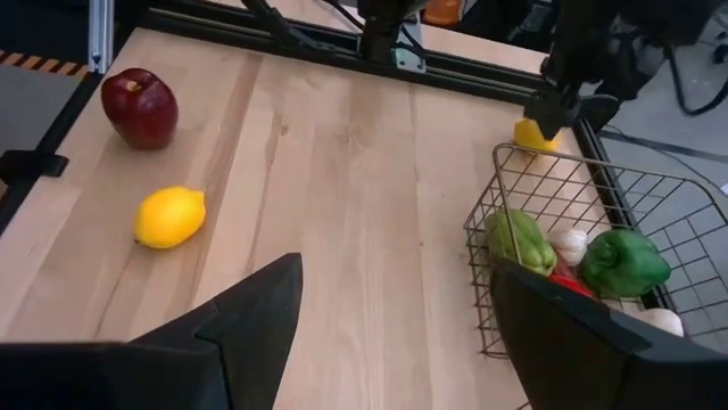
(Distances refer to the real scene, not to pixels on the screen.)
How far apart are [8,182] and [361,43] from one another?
1.560ft

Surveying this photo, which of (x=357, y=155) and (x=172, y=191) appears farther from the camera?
(x=357, y=155)

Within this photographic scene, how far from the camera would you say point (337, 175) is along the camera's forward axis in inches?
18.51

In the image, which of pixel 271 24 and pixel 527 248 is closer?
pixel 527 248

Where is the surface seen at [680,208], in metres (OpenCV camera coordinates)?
(1.701, 0.014, 1.968)

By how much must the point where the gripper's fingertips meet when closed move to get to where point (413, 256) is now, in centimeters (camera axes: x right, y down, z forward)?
(4.5, 4.0, 32.2)

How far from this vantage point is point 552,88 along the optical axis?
1.437 feet

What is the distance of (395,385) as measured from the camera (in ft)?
1.145

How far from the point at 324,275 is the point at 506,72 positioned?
0.501 m

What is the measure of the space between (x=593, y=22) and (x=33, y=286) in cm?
59.5

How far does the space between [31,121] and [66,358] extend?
531 millimetres

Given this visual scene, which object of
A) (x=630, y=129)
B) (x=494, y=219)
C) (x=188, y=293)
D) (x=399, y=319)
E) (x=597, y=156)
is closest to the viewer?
(x=188, y=293)

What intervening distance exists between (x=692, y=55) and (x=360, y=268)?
13.692 ft

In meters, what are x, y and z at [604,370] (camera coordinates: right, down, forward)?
(0.041, 0.028, 0.063)

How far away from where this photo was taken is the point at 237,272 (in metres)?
0.374

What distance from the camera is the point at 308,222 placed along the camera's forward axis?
424mm

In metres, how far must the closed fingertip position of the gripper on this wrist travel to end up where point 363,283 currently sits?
0.297

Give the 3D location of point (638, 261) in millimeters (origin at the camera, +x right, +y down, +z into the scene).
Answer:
(308, 62, 411)

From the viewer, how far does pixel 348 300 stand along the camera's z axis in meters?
0.385

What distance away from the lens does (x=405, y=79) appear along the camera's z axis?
1.986 feet

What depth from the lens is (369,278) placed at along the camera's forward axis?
404 mm

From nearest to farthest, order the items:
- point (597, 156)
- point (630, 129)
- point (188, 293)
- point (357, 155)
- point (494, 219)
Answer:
point (188, 293) → point (494, 219) → point (357, 155) → point (597, 156) → point (630, 129)

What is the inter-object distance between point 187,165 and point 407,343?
0.318 metres

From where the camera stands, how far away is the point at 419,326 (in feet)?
1.268

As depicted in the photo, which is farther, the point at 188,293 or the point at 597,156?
the point at 597,156

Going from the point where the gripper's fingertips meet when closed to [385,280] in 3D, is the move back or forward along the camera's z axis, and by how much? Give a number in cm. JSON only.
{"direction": "forward", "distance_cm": 29.7}

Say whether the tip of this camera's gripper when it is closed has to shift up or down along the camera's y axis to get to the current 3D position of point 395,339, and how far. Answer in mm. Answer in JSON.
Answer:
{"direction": "down", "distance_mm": 117}
